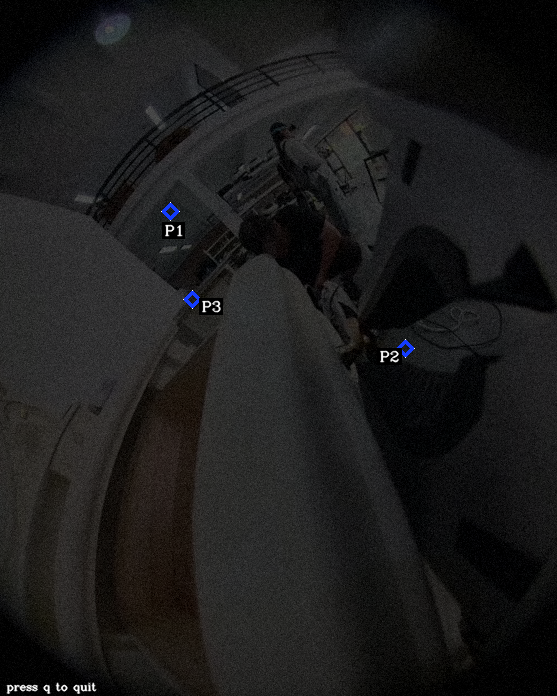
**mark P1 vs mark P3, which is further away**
mark P1

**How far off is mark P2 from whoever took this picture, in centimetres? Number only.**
71

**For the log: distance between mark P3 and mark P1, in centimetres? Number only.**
431

